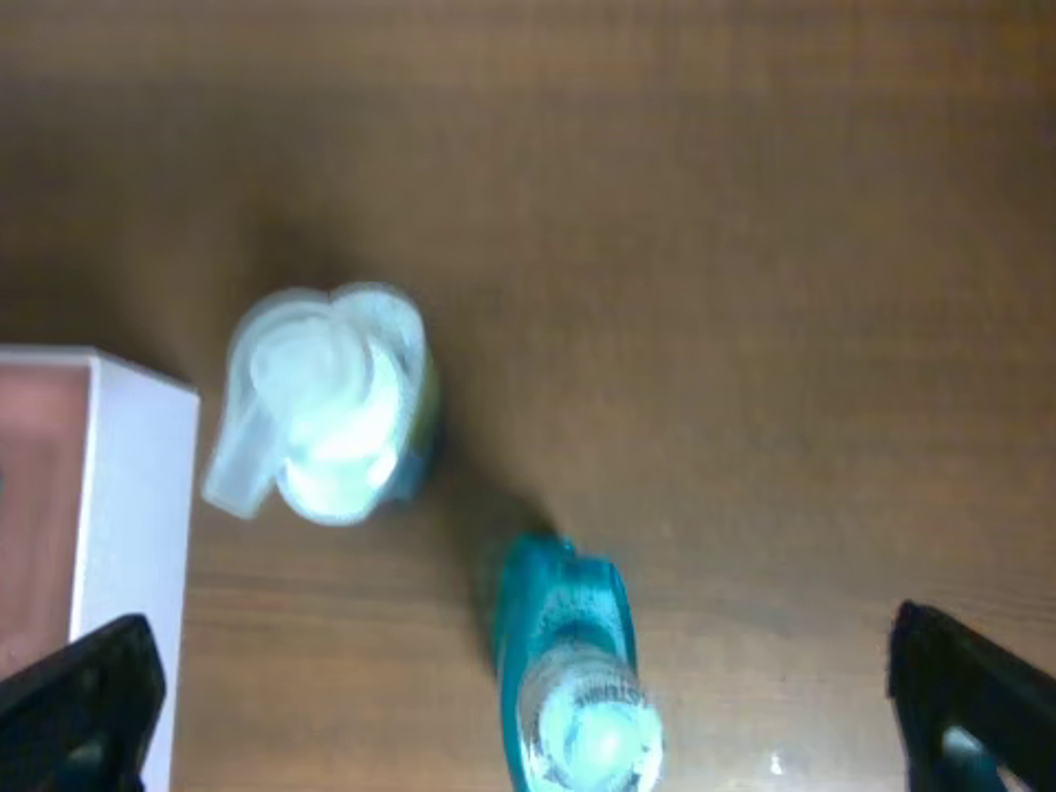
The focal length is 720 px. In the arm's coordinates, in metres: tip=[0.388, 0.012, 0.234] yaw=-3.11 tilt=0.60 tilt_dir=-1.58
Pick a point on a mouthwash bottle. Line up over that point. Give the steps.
Mouthwash bottle: pixel (584, 746)
Where the gripper would land: (484, 558)
Gap right in the image: about 0.021 m
Gap up in the image: about -0.032 m
Image right, in the arm's axes = (cos(yaw), sin(yaw)) = (cos(-3.11), sin(-3.11)) = (-1.000, -0.032)
Image up, in the arm's axes = (-sin(yaw), cos(yaw)) = (0.032, -1.000)
Move = gap right * image right + gap up * image up = 0.021 * (-1.000, -0.032) + (-0.032) * (0.032, -1.000) = (-0.022, 0.031) m
Target = tip + move = (0.388, 0.012) + (-0.022, 0.031) = (0.366, 0.043) m
Length of the move = sqrt((-0.022)^2 + 0.031^2) = 0.038 m
Lined up before moving (within 0.02 m)? 0.038 >= 0.02, so no
